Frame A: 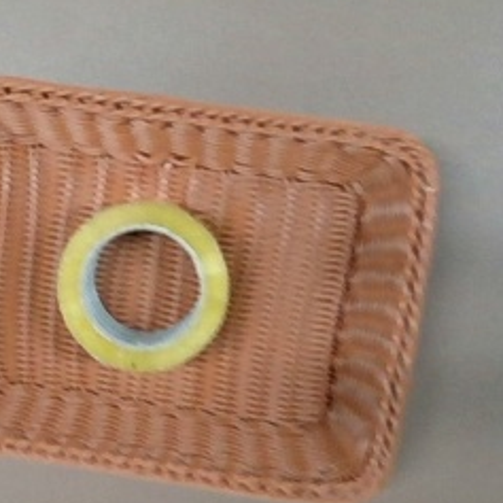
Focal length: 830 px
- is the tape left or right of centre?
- Left
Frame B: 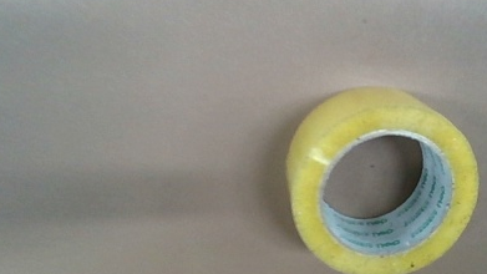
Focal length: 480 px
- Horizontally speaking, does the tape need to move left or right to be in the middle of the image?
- Left
